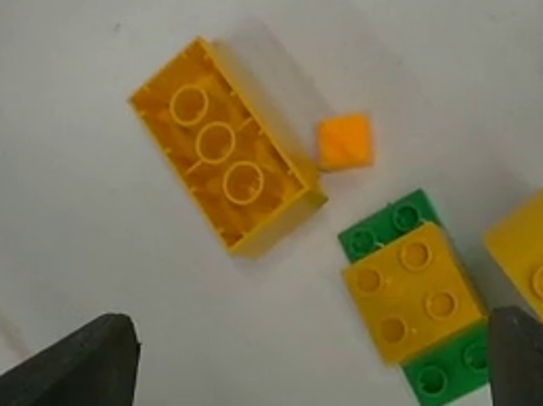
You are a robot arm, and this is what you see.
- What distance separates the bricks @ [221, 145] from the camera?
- 259mm
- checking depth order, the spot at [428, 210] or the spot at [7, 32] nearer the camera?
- the spot at [428, 210]
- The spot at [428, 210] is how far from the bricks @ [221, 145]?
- 68mm
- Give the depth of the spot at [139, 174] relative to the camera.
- 309mm
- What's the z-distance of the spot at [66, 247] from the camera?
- 316mm
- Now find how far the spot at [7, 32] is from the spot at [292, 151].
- 154mm
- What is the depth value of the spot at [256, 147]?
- 256mm
